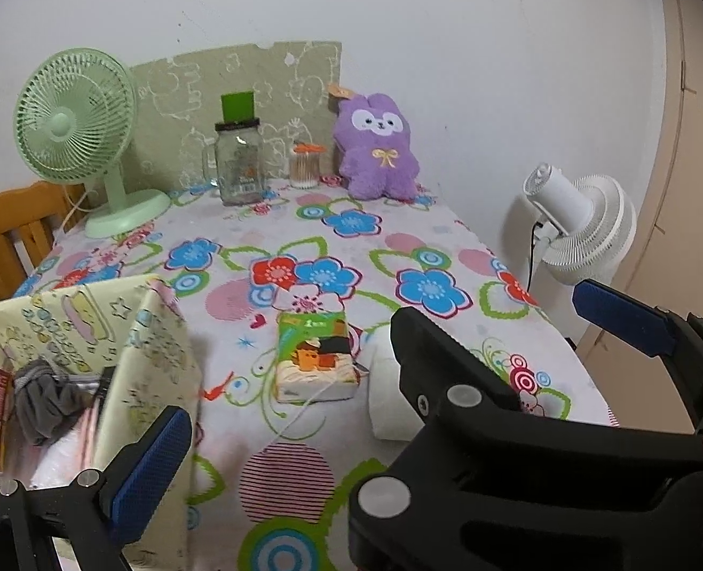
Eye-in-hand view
- distance the green lid @ (238, 107) to the green desk fan @ (76, 129): 24.5 cm
- further back: the green desk fan @ (76, 129) or the green lid @ (238, 107): the green lid
- farther item, the yellow patterned fabric box @ (162, 347) vs the tissue pack @ (316, 364): the tissue pack
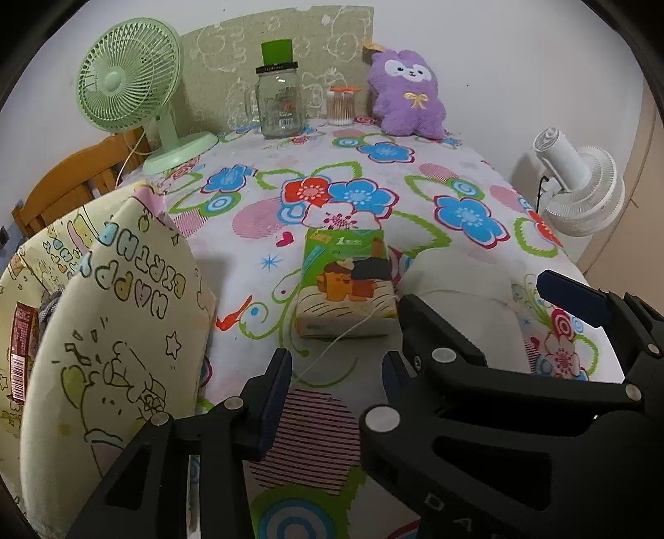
- distance pixel (194, 300) to pixel (495, 346): 16.6 cm
- further back: pixel (421, 341) or the tissue pack @ (347, 286): the tissue pack @ (347, 286)
- farther item, pixel (251, 88) vs pixel (326, 352): pixel (251, 88)
